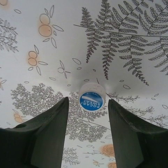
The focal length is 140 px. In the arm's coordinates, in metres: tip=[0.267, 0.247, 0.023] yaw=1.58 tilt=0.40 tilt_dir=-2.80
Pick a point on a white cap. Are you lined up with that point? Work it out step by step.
White cap: at (92, 96)
Going straight down, the gripper lands at: (88, 101)
Offset right in the picture ≈ 0.005 m
Offset up in the picture ≈ 0.013 m
Picture right, in the arm's axes = (cos(yaw), sin(yaw)) = (cos(1.58), sin(1.58)) = (-0.009, 1.000)
Picture up, in the arm's axes = (-sin(yaw), cos(yaw)) = (-1.000, -0.009)
Move = offset right · picture right + offset up · picture up = 0.005 · (-0.009, 1.000) + 0.013 · (-1.000, -0.009) = (-0.013, 0.005) m
Target = tip + move = (0.267, 0.247) + (-0.013, 0.005) = (0.254, 0.252) m
Length of the move = √((-0.013)² + 0.005²) = 0.014 m
Lined up (within 0.02 m)? 0.014 < 0.02, so yes
